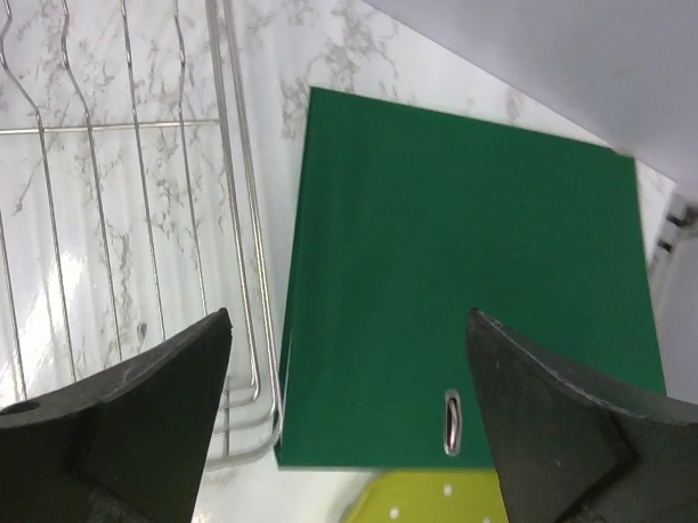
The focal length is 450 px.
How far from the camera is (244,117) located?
35.1 centimetres

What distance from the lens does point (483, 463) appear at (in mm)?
311

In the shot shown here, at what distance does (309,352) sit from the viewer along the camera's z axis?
298mm

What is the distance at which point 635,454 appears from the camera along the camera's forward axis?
0.062 m

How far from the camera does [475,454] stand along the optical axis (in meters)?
0.311

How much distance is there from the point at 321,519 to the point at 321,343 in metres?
0.164

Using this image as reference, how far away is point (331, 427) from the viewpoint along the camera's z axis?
29.0 cm

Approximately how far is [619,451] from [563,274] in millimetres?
335

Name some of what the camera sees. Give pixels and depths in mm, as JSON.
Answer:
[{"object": "green plate", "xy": [435, 507], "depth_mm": 369}]

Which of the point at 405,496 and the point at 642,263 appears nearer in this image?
the point at 405,496

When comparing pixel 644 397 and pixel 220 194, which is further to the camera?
pixel 220 194

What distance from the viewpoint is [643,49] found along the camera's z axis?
1.017 ft

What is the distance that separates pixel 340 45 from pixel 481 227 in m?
0.191

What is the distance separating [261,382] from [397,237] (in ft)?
0.508

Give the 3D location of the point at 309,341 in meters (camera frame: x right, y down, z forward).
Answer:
(-0.026, 0.054, 0.300)

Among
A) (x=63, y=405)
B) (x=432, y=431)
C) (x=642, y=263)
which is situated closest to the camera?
(x=63, y=405)

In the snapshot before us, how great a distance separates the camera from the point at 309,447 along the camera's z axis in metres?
0.285

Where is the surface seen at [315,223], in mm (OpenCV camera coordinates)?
(-24, -27, 326)
